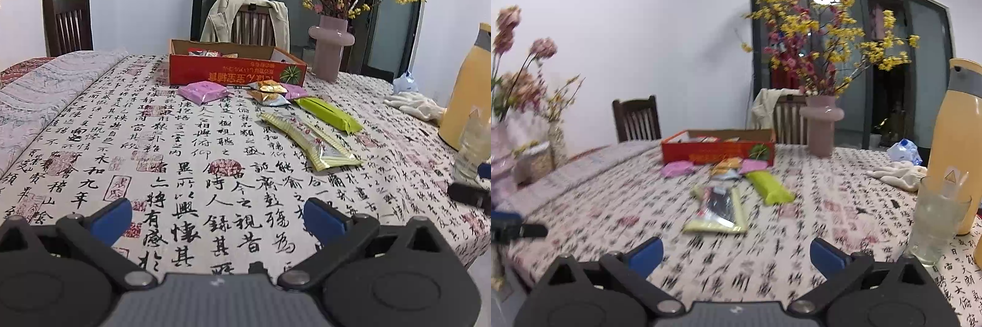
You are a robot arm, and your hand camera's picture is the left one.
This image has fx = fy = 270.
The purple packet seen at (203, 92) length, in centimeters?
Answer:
It's 8.6cm long.
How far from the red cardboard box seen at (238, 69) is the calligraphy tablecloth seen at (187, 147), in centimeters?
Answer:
It comes to 28.4cm.
